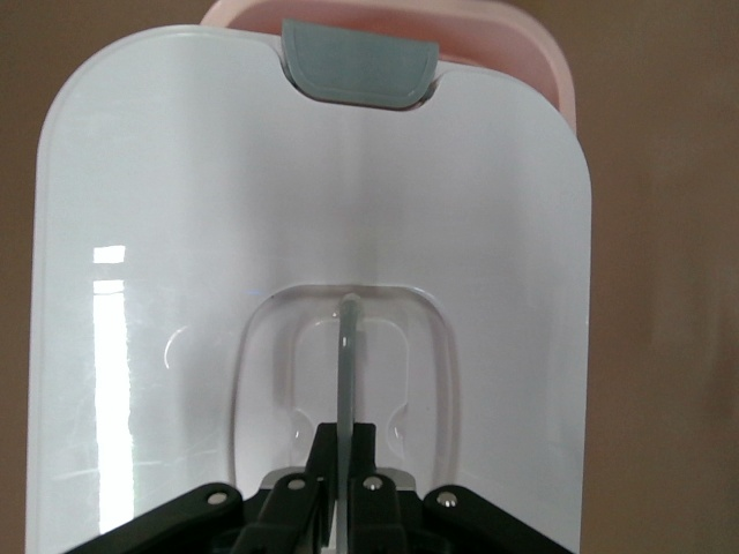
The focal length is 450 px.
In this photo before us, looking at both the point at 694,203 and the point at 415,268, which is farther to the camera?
the point at 694,203

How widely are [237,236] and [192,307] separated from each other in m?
0.034

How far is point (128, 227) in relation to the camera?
6.49 inches

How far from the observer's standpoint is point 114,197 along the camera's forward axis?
0.162 metres

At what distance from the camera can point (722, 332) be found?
0.473m

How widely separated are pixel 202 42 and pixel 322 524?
0.167 m

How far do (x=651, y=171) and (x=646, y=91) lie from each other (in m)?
0.081

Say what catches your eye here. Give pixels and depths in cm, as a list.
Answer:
- upright handle [348, 345]: 17.5 cm
- lid [172, 230]: 17.2 cm
- clip [359, 67]: 18.0 cm

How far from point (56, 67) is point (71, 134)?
0.851 feet

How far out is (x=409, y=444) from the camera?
0.200 metres

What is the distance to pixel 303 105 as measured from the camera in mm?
179

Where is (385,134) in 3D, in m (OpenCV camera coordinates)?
(0.005, -0.062, 0.187)

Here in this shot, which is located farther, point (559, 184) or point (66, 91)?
point (559, 184)

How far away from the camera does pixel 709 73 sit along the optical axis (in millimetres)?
466

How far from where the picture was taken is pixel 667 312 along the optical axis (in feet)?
1.496

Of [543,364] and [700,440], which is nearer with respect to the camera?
[543,364]

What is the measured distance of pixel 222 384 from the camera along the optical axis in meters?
0.182

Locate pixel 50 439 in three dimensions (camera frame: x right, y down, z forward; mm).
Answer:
(-112, 55, 154)
